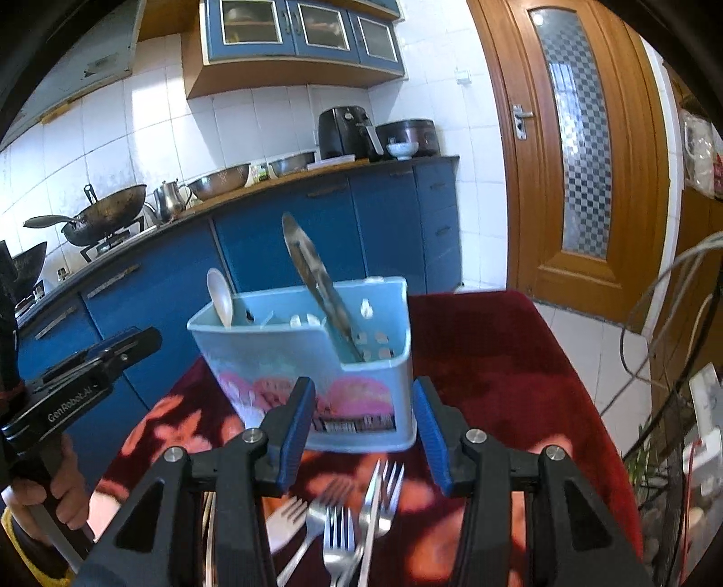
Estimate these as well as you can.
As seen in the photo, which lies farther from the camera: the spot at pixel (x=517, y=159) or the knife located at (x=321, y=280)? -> spot at pixel (x=517, y=159)
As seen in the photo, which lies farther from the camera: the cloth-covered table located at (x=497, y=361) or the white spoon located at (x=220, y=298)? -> cloth-covered table
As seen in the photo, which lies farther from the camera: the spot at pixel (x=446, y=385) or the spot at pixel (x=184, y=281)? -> spot at pixel (x=184, y=281)
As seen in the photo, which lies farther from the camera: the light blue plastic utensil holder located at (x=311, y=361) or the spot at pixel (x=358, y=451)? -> spot at pixel (x=358, y=451)
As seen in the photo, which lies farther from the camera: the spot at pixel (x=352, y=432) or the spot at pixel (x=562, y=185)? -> spot at pixel (x=562, y=185)
